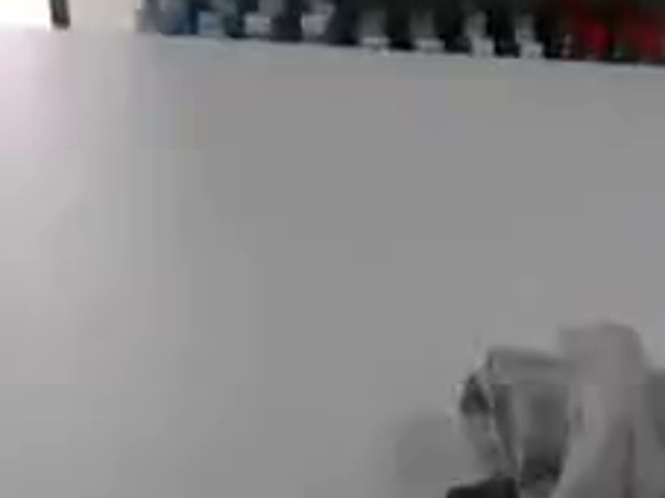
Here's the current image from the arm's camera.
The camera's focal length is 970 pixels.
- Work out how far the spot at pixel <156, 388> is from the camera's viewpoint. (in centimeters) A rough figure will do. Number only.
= 27
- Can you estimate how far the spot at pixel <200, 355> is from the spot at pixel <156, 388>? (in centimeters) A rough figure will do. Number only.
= 2
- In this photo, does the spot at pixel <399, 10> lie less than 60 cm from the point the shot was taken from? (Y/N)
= N
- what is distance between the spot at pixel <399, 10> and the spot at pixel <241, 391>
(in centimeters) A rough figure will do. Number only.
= 129
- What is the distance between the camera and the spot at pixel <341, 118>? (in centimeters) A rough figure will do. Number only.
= 45
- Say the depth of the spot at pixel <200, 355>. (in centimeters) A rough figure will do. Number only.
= 28
